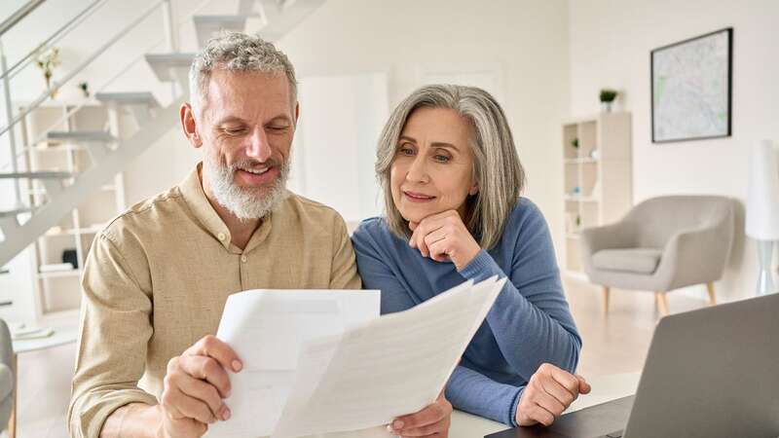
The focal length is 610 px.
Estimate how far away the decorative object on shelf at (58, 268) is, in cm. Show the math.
Edge pixels: (39, 271), (77, 269)
Actual size ~ 34.6 cm
Size in the image = sqrt((77 - 39)**2 + (271 - 269)**2) = 38 px
Depth = focal length * actual size / size in the image = 610 * 34.6 / 38 = 555.4 cm
